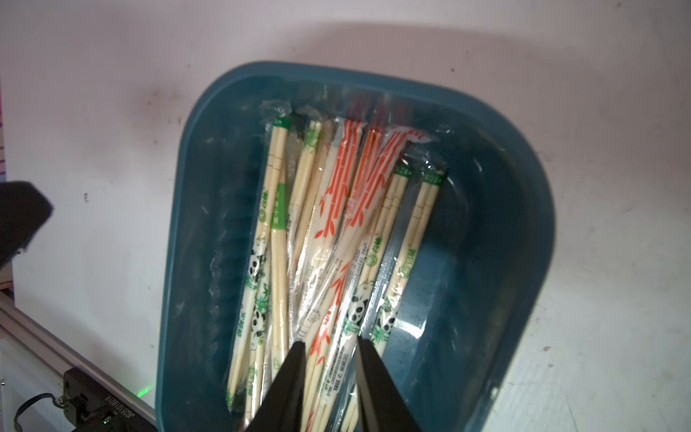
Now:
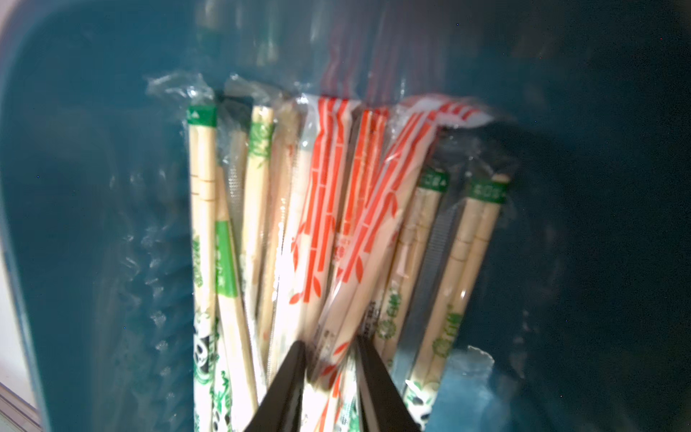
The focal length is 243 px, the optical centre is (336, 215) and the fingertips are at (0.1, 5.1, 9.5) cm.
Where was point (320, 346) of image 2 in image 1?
[331, 269]
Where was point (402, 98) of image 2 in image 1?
[390, 124]
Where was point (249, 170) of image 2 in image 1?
[303, 154]
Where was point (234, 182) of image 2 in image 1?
[292, 161]
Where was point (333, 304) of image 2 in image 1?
[341, 241]
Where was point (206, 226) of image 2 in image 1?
[273, 184]
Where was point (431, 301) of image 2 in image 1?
[400, 242]
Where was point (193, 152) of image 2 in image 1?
[273, 141]
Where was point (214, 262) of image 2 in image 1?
[273, 208]
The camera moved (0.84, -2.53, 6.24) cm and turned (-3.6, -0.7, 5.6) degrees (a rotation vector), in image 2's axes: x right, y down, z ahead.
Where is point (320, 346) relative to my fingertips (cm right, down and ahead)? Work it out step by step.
Same point in image 1: (331, 269)
Lens distortion: small
With the camera's turn undone = (331, 269) rotated by (3.6, 0.7, -5.6) degrees = (338, 253)
Shift in y = 253 - 346 = -93 px
Pixels from centre = 253 - 215 = 38 px
Depth = (focal length * move down - pixels from centre * move ahead) / shift = (243 * (-2.53) - 38 * 6.24) / (-93) = (-614.79 - 237.12) / (-93) = -851.91 / (-93) = 9.2 cm
Right of the camera ≈ -0.6 cm
Down from the camera ≈ 4.6 cm
From the fingertips = (right, down, depth) - fingertips = (-0.6, 4.6, 9.2) - (0.1, 5.1, 9.5) = (-0.7, -0.5, -0.3) cm
Between the fingers? yes
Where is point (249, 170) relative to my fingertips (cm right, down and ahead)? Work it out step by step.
Same point in image 1: (303, 154)
Lens distortion: small
With the camera's turn undone = (303, 154) rotated by (3.6, 0.7, -5.6) degrees = (299, 141)
Shift in x = 299 - 249 = 50 px
Pixels from centre = 299 - 336 = -37 px
Depth = (focal length * move right - pixels from centre * move ahead) / shift = (243 * 0.84 - (-37) * 6.24) / 50 = (204.12 - (-230.88)) / 50 = 435 / 50 = 8.7 cm
Right of the camera = (x - centre x) * depth / focal length = (249 - 336) * 8.7 / 243 = -3.1 cm
Down from the camera = (y - centre y) * depth / focal length = (170 - 215) * 8.7 / 243 = -1.6 cm
From the fingertips = (right, down, depth) - fingertips = (-3.1, -1.6, 8.7) - (0.1, 5.1, 9.5) = (-3.2, -6.7, -0.8) cm
Between the fingers? no
